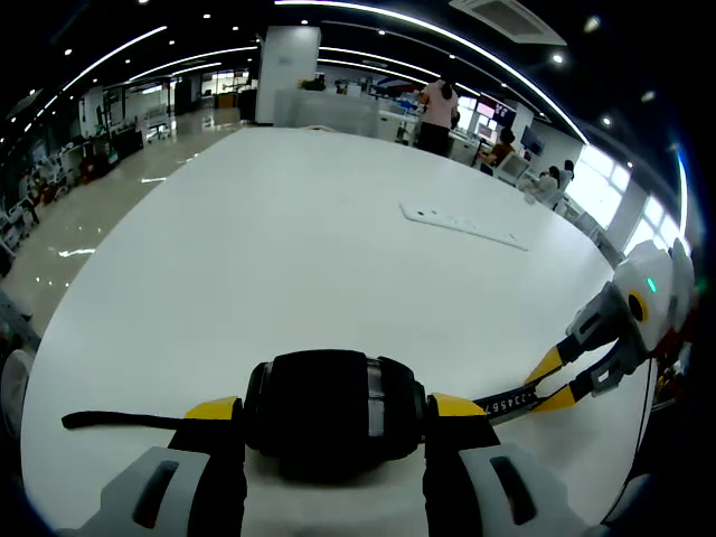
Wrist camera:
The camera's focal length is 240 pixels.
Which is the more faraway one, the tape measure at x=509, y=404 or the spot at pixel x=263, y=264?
spot at pixel x=263, y=264
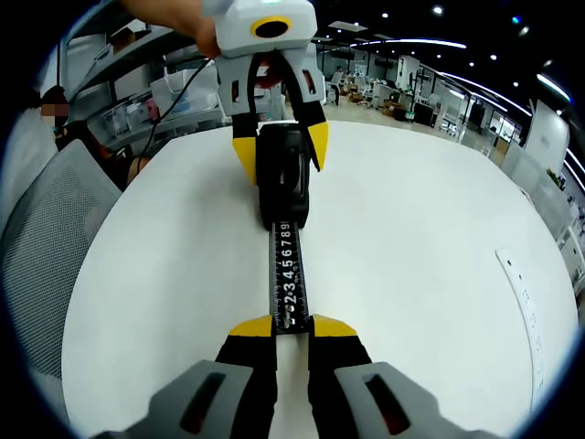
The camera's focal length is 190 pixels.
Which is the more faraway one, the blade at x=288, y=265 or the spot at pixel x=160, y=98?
spot at pixel x=160, y=98
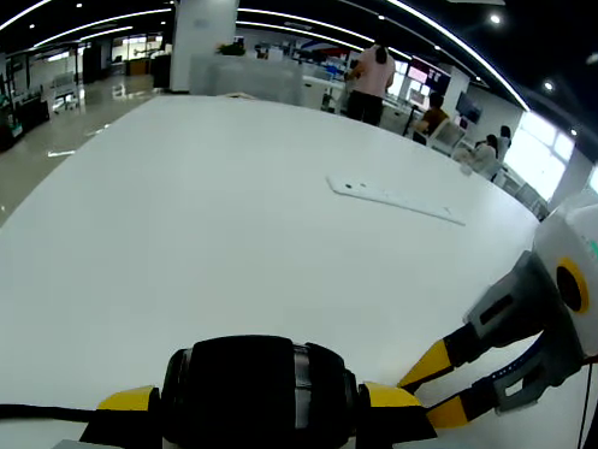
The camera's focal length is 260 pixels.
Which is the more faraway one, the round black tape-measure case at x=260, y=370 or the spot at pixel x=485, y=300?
spot at pixel x=485, y=300
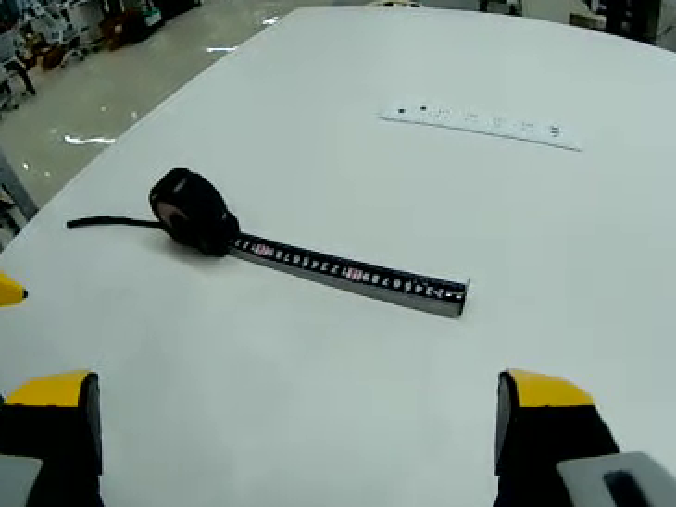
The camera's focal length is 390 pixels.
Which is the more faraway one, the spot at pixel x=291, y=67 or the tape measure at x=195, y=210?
spot at pixel x=291, y=67
